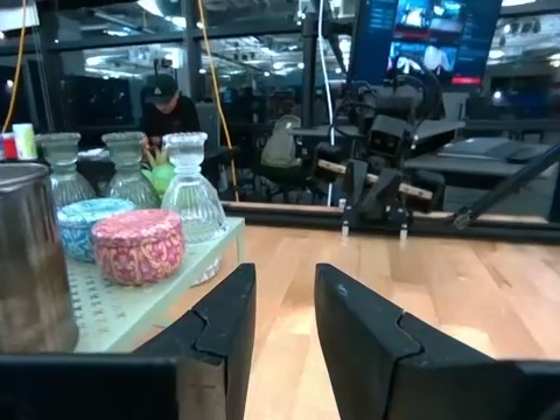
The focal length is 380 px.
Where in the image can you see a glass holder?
(191, 204)

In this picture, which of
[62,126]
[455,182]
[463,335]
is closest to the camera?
[463,335]

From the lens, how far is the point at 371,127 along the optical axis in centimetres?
59.4

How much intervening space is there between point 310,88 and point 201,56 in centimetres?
216.4

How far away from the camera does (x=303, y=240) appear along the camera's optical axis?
2.385 feet

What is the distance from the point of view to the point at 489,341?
43.0 centimetres

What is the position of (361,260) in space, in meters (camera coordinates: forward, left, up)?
(0.636, -0.132, -0.084)

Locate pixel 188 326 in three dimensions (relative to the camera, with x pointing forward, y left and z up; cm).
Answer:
(6.6, 1.6, -2.1)

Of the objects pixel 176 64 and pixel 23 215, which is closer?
pixel 23 215

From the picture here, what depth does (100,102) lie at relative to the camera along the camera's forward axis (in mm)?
3340

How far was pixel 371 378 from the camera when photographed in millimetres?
69

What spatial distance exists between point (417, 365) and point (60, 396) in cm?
4.7

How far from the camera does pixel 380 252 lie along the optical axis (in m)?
0.67

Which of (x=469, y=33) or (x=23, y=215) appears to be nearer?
(x=23, y=215)

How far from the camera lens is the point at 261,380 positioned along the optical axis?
362mm

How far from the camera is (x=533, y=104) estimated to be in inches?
122.45

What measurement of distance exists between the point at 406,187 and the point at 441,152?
84.9cm

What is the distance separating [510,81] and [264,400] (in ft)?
11.53
